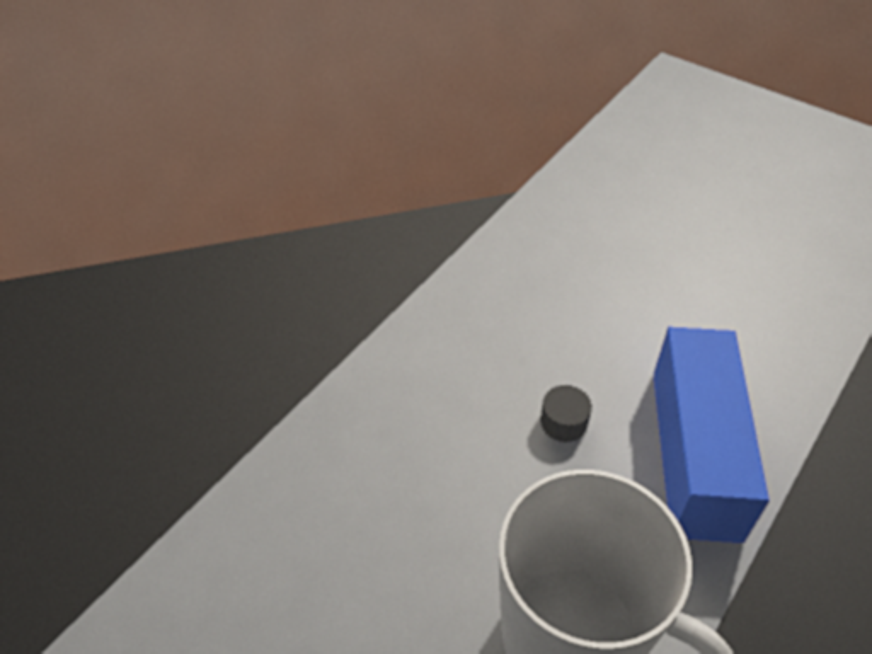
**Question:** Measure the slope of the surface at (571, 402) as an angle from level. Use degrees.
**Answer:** About 0 degrees.

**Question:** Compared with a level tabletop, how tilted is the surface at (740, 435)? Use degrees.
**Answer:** About 0 degrees.

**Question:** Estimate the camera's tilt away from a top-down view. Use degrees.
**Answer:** About 41 degrees.

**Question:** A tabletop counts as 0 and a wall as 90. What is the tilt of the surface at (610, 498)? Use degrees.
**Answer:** About 87 degrees.

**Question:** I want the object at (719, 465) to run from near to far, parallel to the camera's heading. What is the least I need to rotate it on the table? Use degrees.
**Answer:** About 5 degrees.

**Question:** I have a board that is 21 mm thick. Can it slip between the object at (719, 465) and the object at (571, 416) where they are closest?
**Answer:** Yep.

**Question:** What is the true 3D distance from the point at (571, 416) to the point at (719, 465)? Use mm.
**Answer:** About 85 mm.

